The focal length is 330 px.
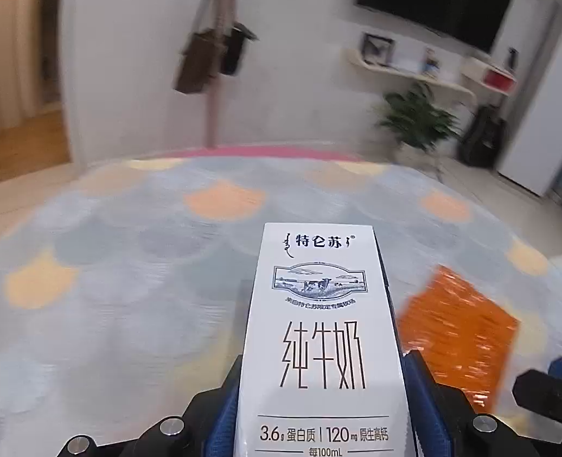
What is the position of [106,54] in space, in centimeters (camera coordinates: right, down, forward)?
(-83.6, -83.4, 125.0)

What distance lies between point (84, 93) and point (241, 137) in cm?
89.3

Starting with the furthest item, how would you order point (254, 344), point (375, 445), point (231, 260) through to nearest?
point (231, 260) > point (254, 344) > point (375, 445)

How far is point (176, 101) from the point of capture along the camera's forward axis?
153.0 cm

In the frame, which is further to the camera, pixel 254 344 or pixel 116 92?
pixel 116 92

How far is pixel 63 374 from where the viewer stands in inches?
5.62

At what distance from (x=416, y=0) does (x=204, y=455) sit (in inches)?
79.14

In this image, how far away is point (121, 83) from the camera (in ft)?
4.513

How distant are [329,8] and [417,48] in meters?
0.636

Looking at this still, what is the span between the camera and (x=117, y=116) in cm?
147.7

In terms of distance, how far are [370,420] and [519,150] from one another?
281.2cm

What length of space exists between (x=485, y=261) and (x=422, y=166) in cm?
209.0

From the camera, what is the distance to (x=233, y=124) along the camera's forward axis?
1.723 m

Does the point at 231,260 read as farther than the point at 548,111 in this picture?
No

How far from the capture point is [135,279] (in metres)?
0.197

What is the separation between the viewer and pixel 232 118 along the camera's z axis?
1.700 metres

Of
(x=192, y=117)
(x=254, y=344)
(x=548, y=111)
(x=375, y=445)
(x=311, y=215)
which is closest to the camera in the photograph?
(x=375, y=445)

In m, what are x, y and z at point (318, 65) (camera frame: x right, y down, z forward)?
(0.170, -0.877, 1.636)

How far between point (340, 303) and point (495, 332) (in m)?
0.133

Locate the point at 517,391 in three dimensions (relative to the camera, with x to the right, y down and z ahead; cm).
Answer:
(10.6, 7.1, 10.9)

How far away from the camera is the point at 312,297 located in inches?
5.04

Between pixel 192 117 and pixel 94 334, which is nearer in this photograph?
pixel 94 334

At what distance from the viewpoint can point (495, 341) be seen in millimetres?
173
